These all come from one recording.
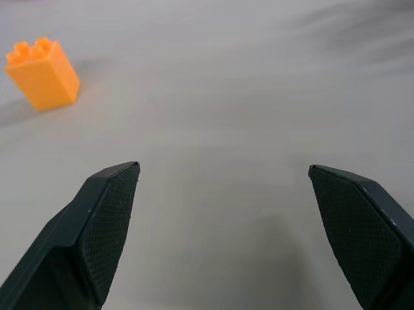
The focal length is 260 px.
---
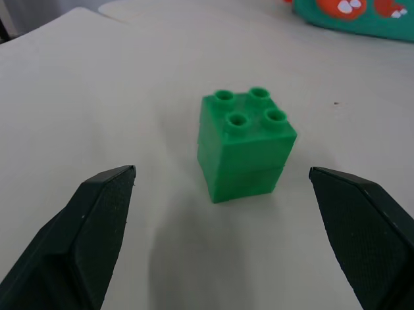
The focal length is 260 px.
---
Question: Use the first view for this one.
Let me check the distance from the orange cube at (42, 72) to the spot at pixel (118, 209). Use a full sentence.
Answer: From the orange cube at (42, 72) to the spot at pixel (118, 209) it is 7 in.

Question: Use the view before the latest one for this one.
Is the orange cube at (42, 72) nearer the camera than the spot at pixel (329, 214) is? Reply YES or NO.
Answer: NO

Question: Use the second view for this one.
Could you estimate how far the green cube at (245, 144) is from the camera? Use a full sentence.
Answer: The distance between the camera and the green cube at (245, 144) comes out to 4 in.

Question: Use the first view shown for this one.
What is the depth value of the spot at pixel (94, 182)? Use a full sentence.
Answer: Measured from the camera, the spot at pixel (94, 182) is 3 in away.

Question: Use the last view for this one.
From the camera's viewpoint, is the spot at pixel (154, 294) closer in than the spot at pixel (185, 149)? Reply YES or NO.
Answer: YES

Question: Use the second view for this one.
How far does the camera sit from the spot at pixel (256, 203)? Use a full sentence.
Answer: The spot at pixel (256, 203) sits 5 in from the camera.

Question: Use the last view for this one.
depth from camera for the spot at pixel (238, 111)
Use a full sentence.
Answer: The spot at pixel (238, 111) is at a depth of 5 in.

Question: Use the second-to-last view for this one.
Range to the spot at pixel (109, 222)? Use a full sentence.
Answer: Relative to the camera, the spot at pixel (109, 222) sits at a depth of 3 in.

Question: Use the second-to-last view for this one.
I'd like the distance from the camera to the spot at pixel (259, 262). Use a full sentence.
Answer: The camera is separated from the spot at pixel (259, 262) by 4 in.

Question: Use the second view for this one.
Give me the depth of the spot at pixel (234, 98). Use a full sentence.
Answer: Measured from the camera, the spot at pixel (234, 98) is 5 in away.

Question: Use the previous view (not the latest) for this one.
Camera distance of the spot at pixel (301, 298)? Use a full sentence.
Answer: The spot at pixel (301, 298) is at a depth of 3 in.

